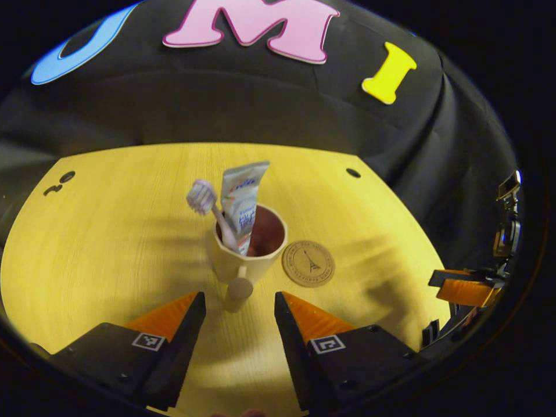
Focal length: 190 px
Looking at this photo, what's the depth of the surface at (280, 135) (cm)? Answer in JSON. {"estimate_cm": 49.2}
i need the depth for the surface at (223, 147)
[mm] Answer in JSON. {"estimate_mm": 467}
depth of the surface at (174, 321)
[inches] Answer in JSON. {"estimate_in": 3.1}
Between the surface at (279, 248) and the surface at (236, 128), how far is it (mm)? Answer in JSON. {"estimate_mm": 400}
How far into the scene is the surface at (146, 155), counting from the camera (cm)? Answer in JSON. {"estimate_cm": 36.8}
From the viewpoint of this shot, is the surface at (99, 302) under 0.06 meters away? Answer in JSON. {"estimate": false}
